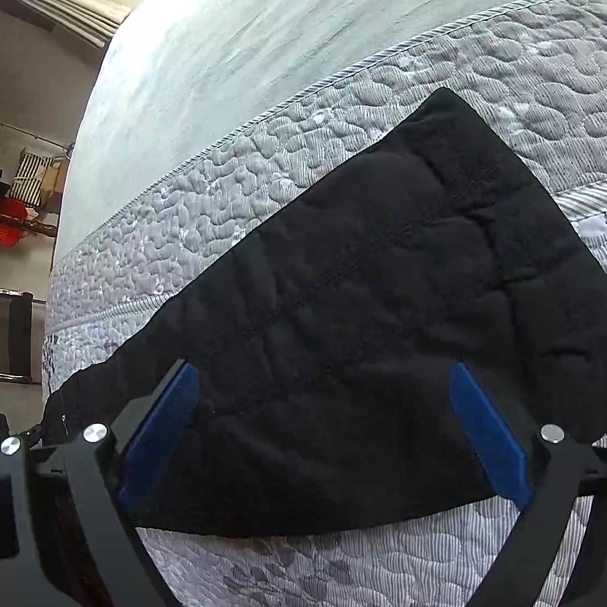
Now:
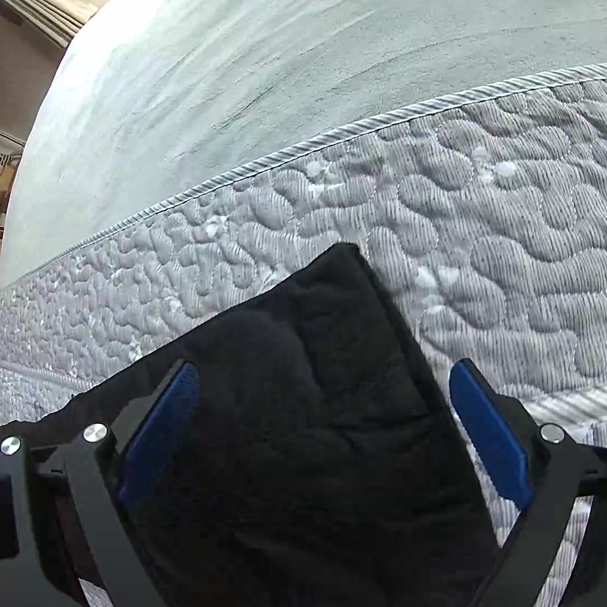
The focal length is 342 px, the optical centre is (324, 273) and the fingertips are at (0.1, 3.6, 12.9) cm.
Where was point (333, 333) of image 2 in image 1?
[449, 141]
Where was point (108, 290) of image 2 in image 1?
[204, 200]
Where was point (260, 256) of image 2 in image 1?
[369, 124]
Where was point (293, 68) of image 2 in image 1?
[367, 8]
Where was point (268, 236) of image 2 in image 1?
[374, 110]
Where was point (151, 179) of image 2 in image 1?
[239, 109]
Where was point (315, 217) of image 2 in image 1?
[412, 91]
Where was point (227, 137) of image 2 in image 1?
[318, 60]
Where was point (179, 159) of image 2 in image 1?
[270, 85]
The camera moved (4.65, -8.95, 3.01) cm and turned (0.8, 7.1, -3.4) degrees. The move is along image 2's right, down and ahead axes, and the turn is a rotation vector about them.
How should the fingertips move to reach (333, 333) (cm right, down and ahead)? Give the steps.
Same point in image 1: (449, 141)
Lens distortion: large, but it mostly cancels out here
With the camera's turn undone = (449, 141) rotated by (-0.8, -7.1, 3.4) degrees = (409, 157)
Parallax in y = 157 - 333 = -176 px
Pixels from centre = 157 - 273 = -116 px
Depth = (focal length * move down - pixels from centre * move ahead) / parallax = (342 * (-8.95) - (-116) * 3.01) / (-176) = (-3060.9 - (-349.16)) / (-176) = -2711.74 / (-176) = 15.4 cm
Right of the camera = (x - centre x) * depth / focal length = (333 - 324) * 15.4 / 342 = 0.4 cm
Down from the camera = (y - centre y) * depth / focal length = (333 - 273) * 15.4 / 342 = 2.7 cm
Offset = (right, down, depth) - fingertips = (0.4, 2.7, 15.4) - (0.1, 3.6, 12.9) = (0.3, -0.9, 2.5) cm
If I closed now, would that point be between the fingertips? no
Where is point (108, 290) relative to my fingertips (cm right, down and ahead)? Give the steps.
Same point in image 1: (204, 200)
Lens distortion: too large to triangulate
Depth by eye: about 26.7 cm
Right of the camera: about -19.7 cm
Down from the camera: about 1.5 cm
Offset = (right, down, depth) - fingertips = (-19.7, 1.5, 26.7) - (0.1, 3.6, 12.9) = (-19.8, -2.1, 13.8) cm
If I closed now, would that point be between the fingertips? no
